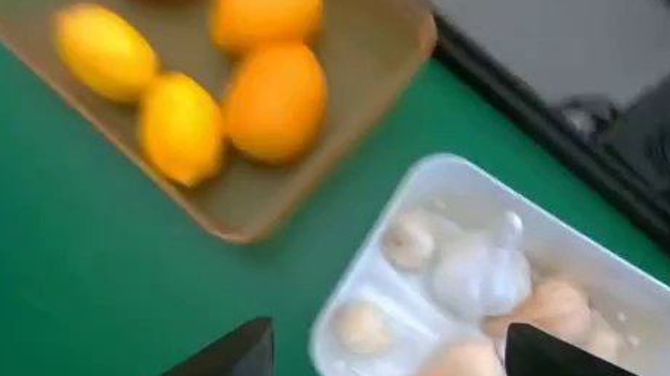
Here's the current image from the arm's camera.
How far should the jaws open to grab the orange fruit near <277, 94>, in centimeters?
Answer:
That'd be about 6.1 centimeters.
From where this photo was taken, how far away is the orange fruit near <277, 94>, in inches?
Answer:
Maybe 11.0 inches.
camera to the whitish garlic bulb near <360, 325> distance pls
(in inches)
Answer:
That's 11.5 inches.
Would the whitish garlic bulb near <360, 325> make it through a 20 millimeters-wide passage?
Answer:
no
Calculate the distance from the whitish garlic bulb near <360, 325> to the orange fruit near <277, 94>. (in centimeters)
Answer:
Best guess: 14.7 centimeters.
